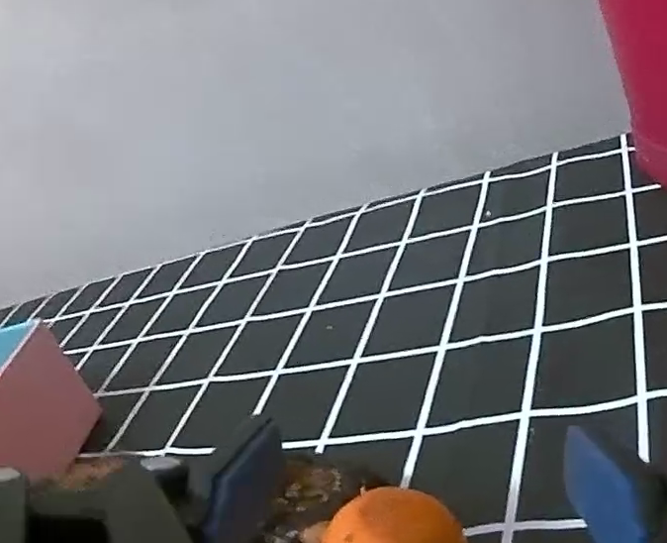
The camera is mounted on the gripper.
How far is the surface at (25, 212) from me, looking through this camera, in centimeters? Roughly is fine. 58 cm.
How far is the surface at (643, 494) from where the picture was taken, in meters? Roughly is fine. 0.09 m.
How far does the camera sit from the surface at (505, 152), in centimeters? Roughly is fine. 42 cm.
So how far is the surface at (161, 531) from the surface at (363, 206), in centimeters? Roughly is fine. 36 cm.
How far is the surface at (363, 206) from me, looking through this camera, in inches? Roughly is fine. 17 in.
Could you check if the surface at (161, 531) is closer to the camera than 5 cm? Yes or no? No.
